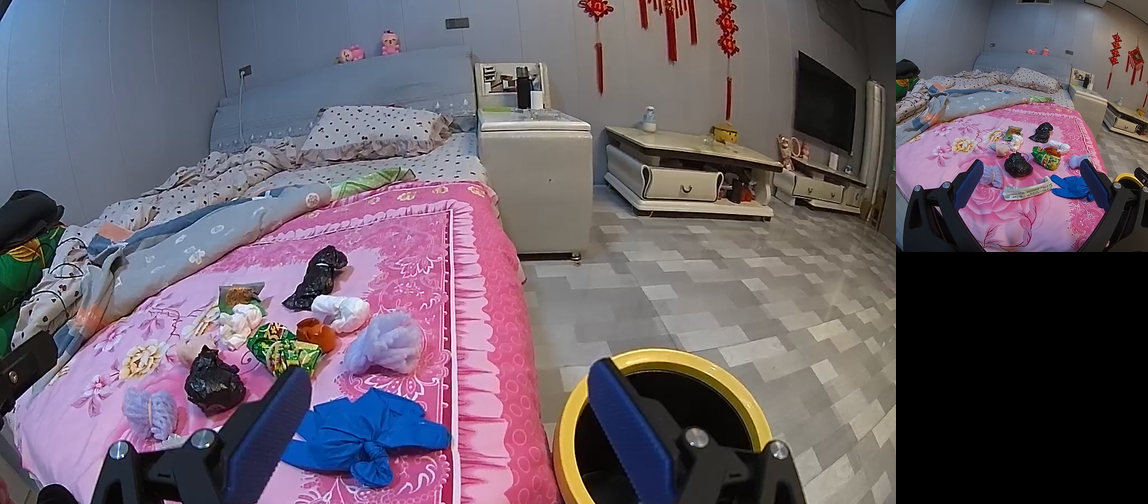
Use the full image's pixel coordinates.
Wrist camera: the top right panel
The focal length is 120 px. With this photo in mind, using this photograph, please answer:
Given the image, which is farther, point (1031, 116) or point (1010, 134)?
point (1031, 116)

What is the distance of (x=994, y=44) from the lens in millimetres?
2248

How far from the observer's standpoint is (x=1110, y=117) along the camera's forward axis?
1800 millimetres

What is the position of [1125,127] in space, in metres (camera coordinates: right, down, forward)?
(1.885, 0.031, 1.579)

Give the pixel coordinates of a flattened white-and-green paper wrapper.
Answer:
(1028, 190)

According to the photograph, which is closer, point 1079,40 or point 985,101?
point 985,101

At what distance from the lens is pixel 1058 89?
5.961 ft

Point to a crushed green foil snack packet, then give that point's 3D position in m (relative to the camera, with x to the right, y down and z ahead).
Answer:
(1047, 158), at (0.078, 0.102, 0.359)

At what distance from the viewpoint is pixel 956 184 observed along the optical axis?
7.0 cm

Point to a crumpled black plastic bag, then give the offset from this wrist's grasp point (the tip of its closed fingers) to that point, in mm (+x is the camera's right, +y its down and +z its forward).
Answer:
(1017, 165), offset (-24, 72, 183)

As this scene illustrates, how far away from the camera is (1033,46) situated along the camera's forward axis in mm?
2077

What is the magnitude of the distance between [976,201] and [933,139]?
34.3cm

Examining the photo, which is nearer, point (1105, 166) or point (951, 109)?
point (951, 109)

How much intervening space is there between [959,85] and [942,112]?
82.2cm

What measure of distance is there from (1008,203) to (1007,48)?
2.767 metres

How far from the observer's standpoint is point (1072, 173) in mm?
332

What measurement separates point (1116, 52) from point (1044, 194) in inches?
113.80

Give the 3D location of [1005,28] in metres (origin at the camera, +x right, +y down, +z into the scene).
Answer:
(-0.441, -2.189, 2.012)

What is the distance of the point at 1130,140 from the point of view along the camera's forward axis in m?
1.533

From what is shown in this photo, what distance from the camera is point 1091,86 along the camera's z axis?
61.75 inches
